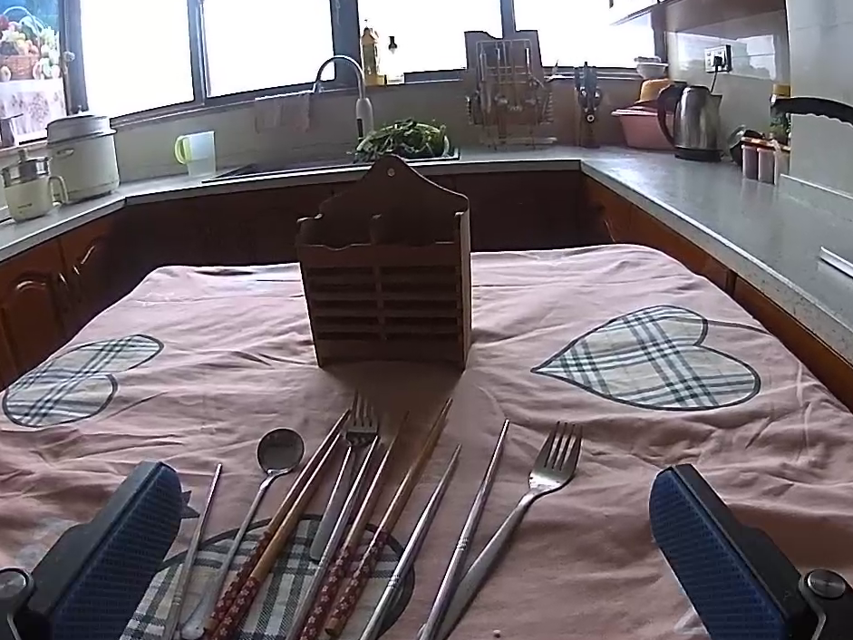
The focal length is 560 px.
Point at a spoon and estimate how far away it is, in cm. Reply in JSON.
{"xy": [278, 451], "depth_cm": 38.1}
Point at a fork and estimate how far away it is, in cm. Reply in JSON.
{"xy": [556, 464], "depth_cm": 34.8}
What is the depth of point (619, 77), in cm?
187.1
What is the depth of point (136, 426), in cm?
41.8
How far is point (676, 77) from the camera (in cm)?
190.6
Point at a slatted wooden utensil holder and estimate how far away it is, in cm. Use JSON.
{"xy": [384, 251], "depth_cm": 46.9}
